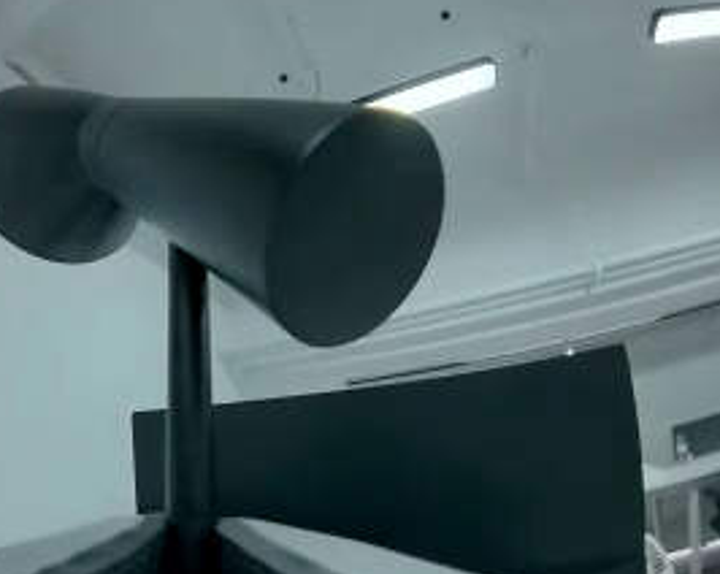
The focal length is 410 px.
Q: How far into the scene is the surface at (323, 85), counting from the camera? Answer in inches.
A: 107.8 inches
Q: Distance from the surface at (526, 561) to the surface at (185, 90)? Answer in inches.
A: 116.0 inches
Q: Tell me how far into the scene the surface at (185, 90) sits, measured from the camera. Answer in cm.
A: 248.1 centimetres
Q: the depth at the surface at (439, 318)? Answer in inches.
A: 119.1 inches
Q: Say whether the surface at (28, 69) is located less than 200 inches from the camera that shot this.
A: yes
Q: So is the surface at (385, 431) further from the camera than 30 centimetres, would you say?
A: yes
